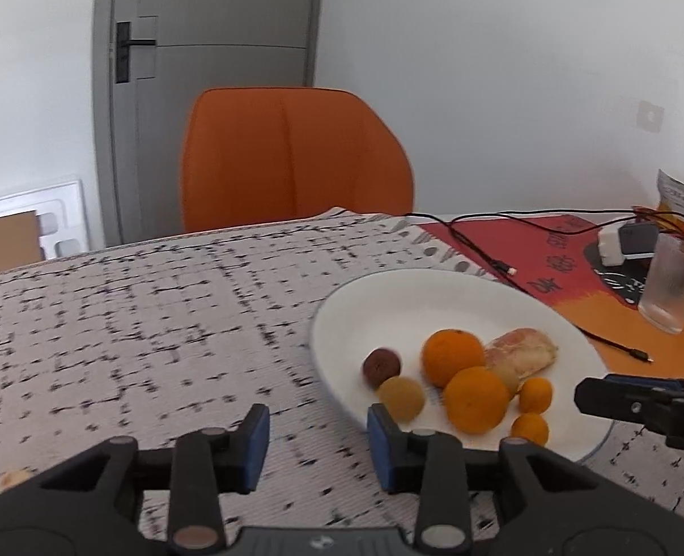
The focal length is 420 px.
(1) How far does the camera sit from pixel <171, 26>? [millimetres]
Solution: 1271
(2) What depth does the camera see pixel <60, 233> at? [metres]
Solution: 1.360
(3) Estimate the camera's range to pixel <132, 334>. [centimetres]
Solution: 28.6
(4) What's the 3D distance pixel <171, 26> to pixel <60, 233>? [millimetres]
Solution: 890
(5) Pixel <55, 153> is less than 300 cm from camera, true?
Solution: Yes
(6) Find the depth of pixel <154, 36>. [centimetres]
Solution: 125.6
